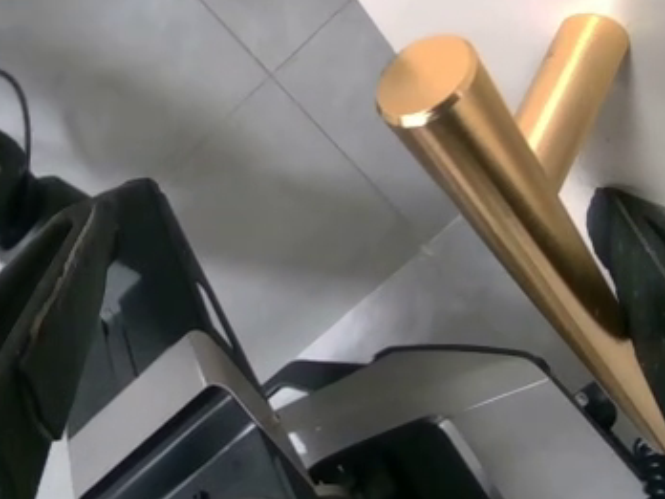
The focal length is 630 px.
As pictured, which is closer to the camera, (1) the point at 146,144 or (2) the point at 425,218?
(1) the point at 146,144

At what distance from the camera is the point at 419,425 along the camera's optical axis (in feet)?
2.017

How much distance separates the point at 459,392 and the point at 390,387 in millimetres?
70

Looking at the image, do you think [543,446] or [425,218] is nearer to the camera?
[543,446]

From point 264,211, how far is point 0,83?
332 millimetres

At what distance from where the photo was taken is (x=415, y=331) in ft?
2.919

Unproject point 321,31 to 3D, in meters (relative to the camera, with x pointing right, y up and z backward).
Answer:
(-0.011, 0.225, -0.639)

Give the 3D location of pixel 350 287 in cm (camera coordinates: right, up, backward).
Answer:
(2.6, -5.6, -93.7)

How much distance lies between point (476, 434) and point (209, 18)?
1.546 feet

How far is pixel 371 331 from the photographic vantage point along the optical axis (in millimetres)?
943

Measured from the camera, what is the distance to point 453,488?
1.966ft

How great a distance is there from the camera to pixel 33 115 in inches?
23.68

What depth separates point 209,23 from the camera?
1.947 ft

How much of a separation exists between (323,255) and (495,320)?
0.244 meters

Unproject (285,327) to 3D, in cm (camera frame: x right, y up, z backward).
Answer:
(-7.3, -11.9, -95.8)

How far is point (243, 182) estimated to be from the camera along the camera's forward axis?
29.35 inches

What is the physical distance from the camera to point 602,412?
599 mm

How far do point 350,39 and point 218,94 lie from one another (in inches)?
5.95

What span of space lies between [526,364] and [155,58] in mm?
460

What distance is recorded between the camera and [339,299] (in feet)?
3.106
